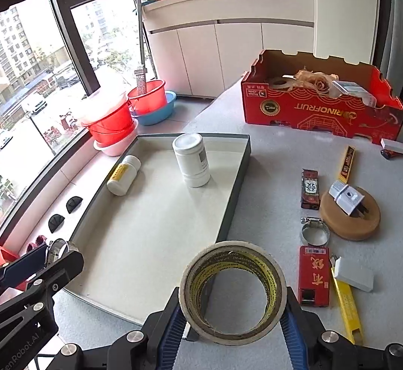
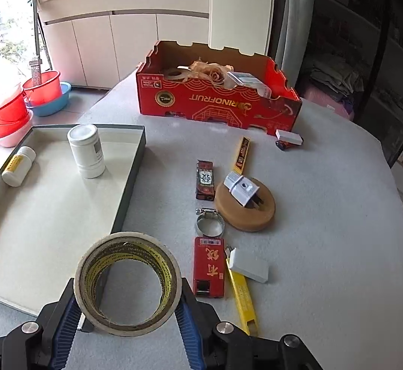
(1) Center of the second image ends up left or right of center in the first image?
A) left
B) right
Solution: B
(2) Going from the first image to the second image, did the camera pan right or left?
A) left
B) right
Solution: B
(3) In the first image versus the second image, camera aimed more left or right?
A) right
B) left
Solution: B
